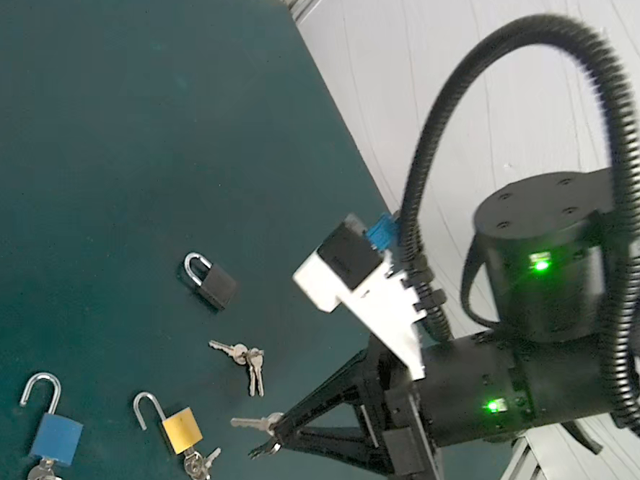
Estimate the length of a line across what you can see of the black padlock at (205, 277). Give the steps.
Real span ≈ 5.2 cm
Opposite edges: (184, 260), (231, 299)
Span in pixels = √((231 - 184)² + (299 - 260)²) = 61 px
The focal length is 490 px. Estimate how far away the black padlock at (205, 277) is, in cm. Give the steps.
Distance from the camera = focal length × real span / span in pixels = 490 × 5.2 / 61 = 41.8 cm
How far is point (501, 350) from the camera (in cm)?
25.3
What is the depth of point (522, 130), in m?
0.638
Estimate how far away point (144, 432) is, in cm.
34.0
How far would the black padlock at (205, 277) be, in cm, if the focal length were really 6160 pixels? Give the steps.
Distance from the camera = focal length × real span / span in pixels = 6160 × 5.2 / 61 = 525.1 cm
